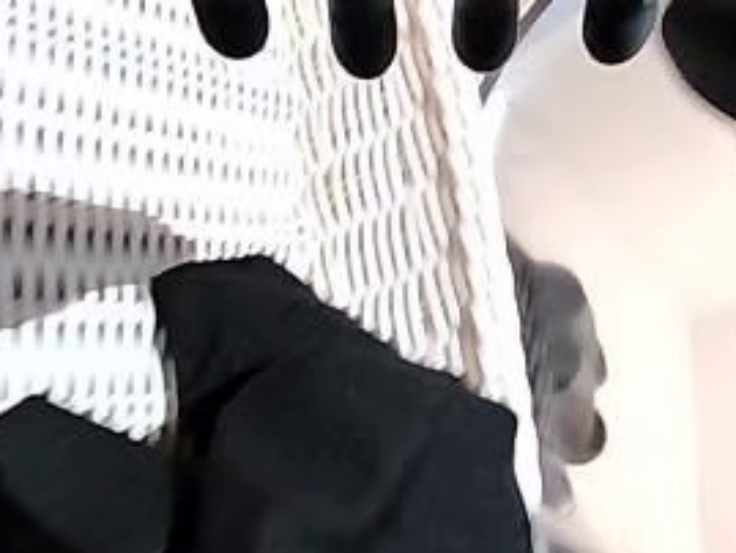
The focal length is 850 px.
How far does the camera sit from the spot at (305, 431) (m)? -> 0.19 m or so.
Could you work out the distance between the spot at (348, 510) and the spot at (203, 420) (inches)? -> 2 in or so.
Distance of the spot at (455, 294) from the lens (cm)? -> 26 cm from the camera.
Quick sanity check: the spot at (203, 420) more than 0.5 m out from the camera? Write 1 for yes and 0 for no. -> 0
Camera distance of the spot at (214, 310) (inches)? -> Roughly 9 in.
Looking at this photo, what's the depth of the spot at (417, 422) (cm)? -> Somewhere near 20 cm.
